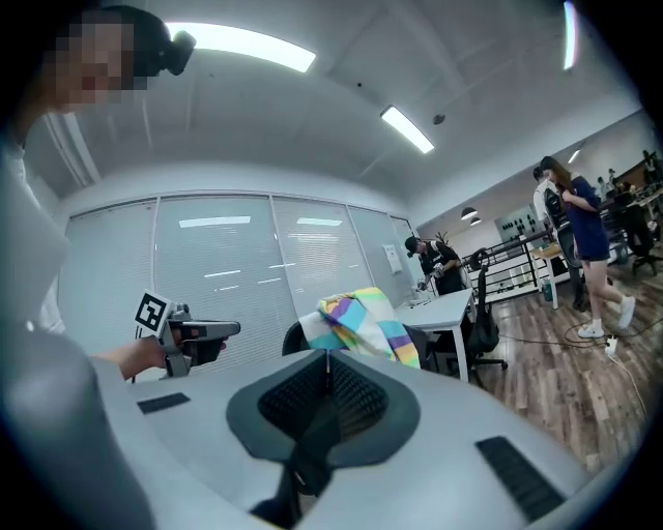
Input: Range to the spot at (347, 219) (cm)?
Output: 204.5 cm
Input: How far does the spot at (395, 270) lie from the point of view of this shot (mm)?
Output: 2324 mm
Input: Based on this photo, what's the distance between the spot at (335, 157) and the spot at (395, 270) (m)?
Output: 2.176 m
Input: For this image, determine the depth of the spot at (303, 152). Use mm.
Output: 1987 mm
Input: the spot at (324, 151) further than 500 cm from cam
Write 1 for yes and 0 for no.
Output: 0
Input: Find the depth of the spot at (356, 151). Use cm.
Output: 246.5 cm
